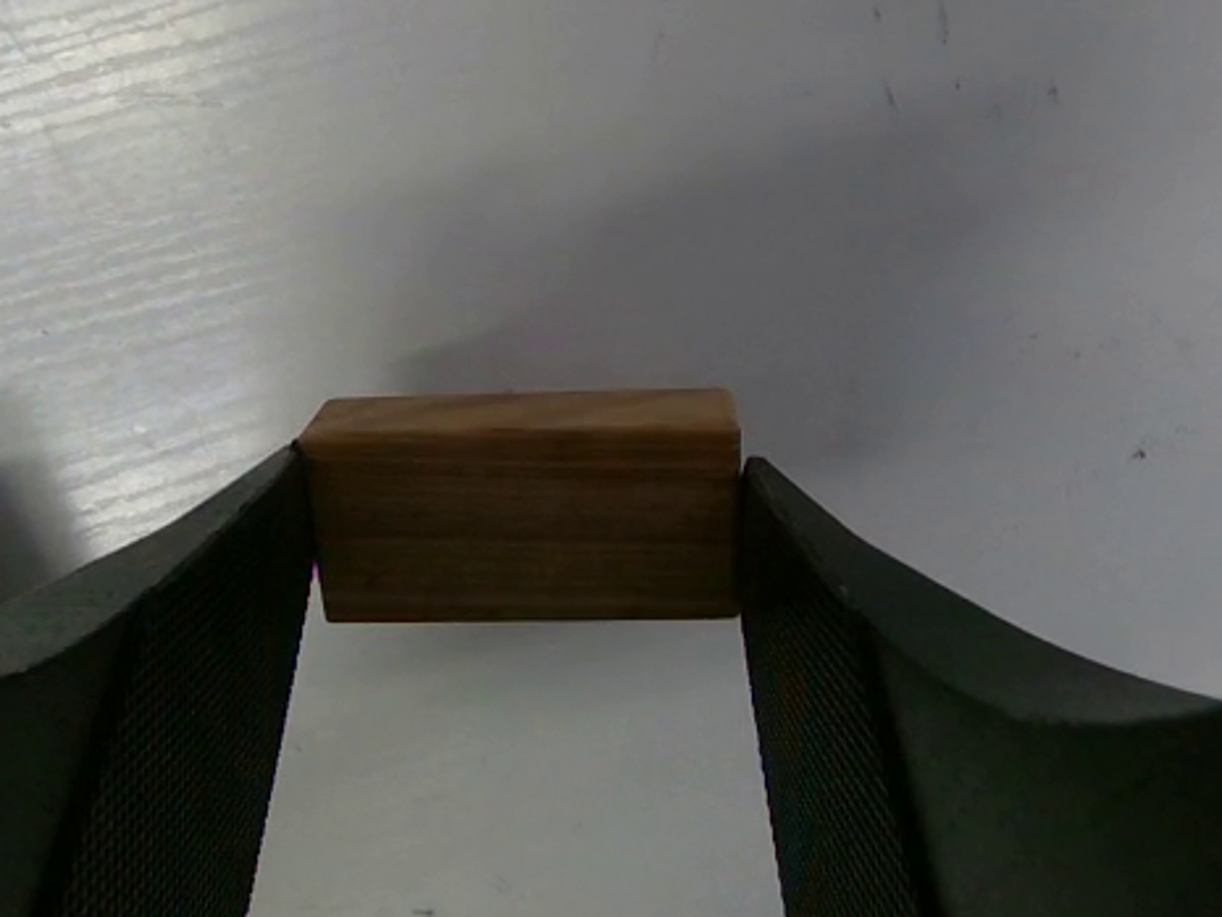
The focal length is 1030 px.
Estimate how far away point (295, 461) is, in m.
0.14
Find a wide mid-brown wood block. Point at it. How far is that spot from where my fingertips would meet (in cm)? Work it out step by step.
Where the fingertips would meet: pixel (525, 465), depth ≈ 14.9 cm
Wide mid-brown wood block: pixel (521, 505), depth ≈ 13.9 cm
Forward = object depth − fingertip depth = 13.9 − 14.9 = -1.0 cm
Right of the fingertips ≈ 0.0 cm
Down from the fingertips ≈ 0.4 cm
Total distance = √(forward² + right² + down²) = √((-1.0)² + 0.0² + 0.4²) = 1.1 cm
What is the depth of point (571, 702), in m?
0.19
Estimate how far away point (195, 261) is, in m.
0.16
